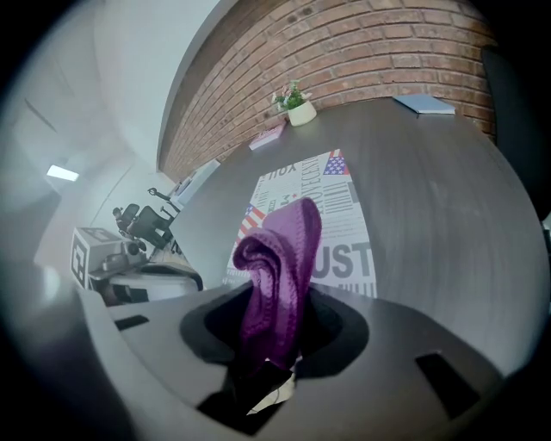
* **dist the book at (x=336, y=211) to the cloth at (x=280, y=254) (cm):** 9
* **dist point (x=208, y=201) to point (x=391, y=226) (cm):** 54
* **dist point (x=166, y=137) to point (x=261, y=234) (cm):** 224
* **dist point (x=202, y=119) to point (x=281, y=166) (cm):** 108
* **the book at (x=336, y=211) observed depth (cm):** 14
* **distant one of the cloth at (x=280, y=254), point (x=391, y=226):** point (x=391, y=226)
